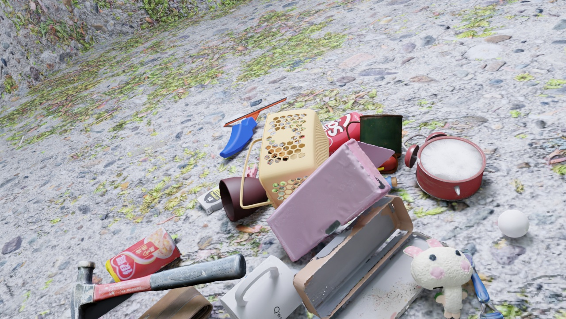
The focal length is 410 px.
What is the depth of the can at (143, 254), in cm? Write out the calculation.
Edges: (112, 277), (173, 239)
Actual span ≈ 13.5 cm
Apparent span = √((173 − 112)² + (277 − 239)²) = 72 px
Distance = focal length × actual span / apparent span = 410 × 13.5 / 72 = 76.9 cm
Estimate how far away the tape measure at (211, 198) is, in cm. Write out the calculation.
Edges: (197, 200), (219, 188)
Actual span ≈ 5.5 cm
Apparent span = √((219 − 197)² + (200 − 188)²) = 25 px
Distance = focal length × actual span / apparent span = 410 × 5.5 / 25 = 90.2 cm
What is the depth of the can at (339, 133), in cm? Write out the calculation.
Edges: (324, 131), (362, 115)
Actual span ≈ 9.0 cm
Apparent span = √((362 − 324)² + (131 − 115)²) = 41 px
Distance = focal length × actual span / apparent span = 410 × 9.0 / 41 = 90.0 cm
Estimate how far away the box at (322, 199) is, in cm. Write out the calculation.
Edges: (276, 237), (392, 150)
Actual span ≈ 23.0 cm
Apparent span = √((392 − 276)² + (237 − 150)²) = 145 px
Distance = focal length × actual span / apparent span = 410 × 23.0 / 145 = 65.0 cm
